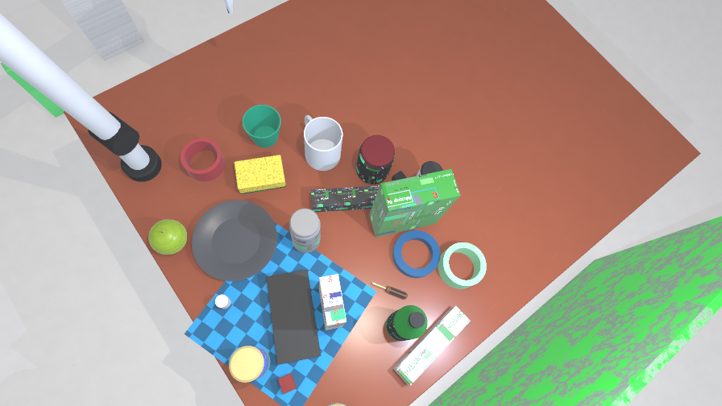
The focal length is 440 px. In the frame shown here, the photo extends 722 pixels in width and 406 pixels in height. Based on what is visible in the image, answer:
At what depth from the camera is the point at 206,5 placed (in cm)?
215.6

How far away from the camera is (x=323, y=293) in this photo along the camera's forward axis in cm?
84.5

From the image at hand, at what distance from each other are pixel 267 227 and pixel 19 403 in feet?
4.149

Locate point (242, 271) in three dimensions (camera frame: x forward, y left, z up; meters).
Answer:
(0.998, 0.269, -0.155)

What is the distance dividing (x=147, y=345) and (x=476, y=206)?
131.2 centimetres

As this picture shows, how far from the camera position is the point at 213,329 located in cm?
96.2

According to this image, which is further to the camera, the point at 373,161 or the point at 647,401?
the point at 647,401

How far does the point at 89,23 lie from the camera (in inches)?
71.19

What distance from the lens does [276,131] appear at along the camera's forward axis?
3.442 feet

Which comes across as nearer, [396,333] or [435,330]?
[396,333]

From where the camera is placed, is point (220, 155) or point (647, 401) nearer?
point (220, 155)

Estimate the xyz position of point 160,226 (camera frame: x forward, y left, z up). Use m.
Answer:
(0.956, 0.438, -0.052)

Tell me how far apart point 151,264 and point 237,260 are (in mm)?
900

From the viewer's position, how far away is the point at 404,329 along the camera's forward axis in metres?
0.859

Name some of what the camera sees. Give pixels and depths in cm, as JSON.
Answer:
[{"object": "mug", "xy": [322, 138], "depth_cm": 113.7}, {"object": "cylinder", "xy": [222, 301], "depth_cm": 95.4}, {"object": "block", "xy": [287, 383], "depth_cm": 91.6}]

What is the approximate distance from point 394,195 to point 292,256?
1.010ft

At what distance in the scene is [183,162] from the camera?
40.73 inches

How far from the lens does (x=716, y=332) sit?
6.070ft
